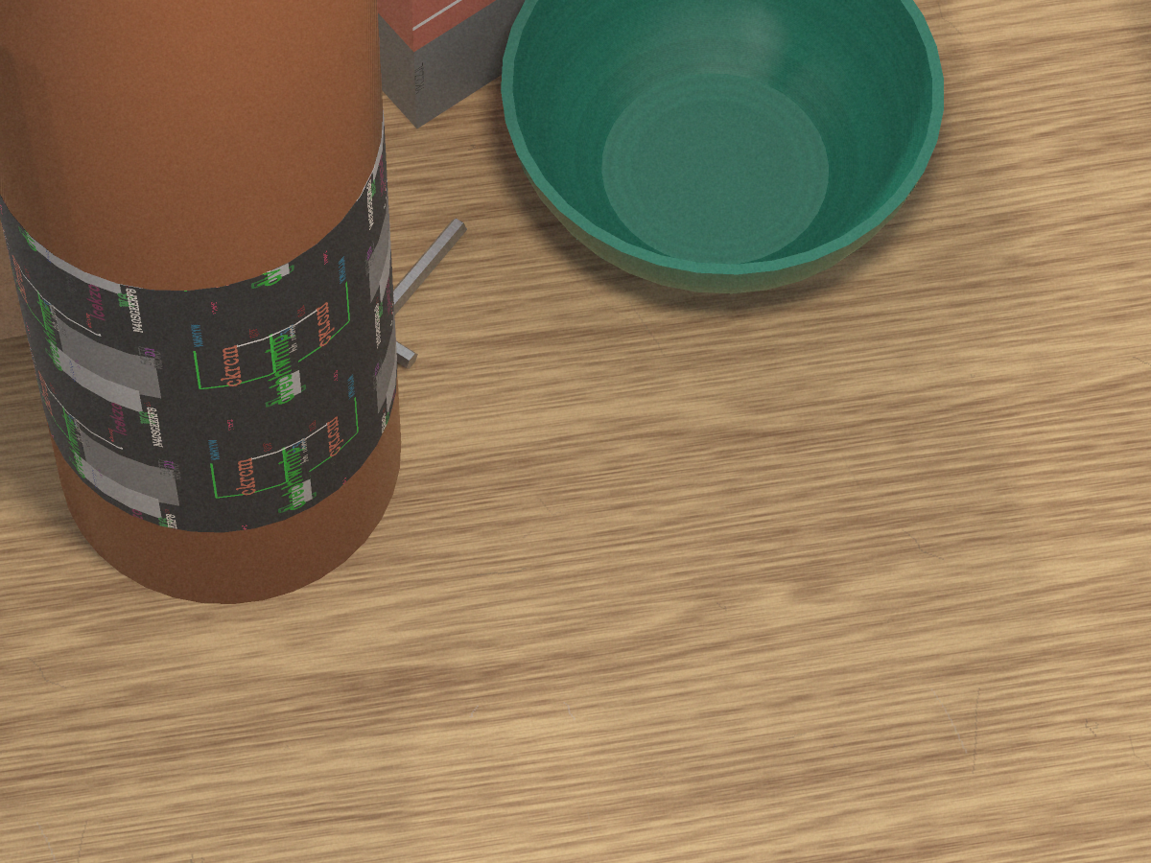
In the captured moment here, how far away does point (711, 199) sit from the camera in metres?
1.001

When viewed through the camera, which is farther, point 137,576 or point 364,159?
point 137,576

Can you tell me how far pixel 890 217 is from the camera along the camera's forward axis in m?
0.957

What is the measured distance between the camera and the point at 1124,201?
1.007 metres

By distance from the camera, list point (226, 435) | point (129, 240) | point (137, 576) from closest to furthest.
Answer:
1. point (129, 240)
2. point (226, 435)
3. point (137, 576)

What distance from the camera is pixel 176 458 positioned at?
879mm

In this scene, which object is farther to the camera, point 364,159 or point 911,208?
point 911,208

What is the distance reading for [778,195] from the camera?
3.288 ft

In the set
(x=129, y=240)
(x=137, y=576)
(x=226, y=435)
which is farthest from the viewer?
(x=137, y=576)

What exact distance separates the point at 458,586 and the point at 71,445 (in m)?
0.108

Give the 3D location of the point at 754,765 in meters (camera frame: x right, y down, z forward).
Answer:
(0.044, 0.082, 0.928)

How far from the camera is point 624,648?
3.092 feet

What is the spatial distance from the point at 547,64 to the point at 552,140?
0.80 inches

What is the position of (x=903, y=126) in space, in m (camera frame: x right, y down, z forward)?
(0.086, -0.080, 0.987)

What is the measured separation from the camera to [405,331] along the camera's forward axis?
985 mm

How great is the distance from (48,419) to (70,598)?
0.055 metres

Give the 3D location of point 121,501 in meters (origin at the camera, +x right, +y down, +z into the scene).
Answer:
(-0.110, 0.017, 0.910)

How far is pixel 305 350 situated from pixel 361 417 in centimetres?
5.4

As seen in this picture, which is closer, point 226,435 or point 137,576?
point 226,435

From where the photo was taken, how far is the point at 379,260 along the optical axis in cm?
86.0

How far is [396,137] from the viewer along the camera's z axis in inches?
39.91

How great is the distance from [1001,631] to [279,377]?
0.680 ft

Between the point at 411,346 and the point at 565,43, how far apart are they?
9.2 cm
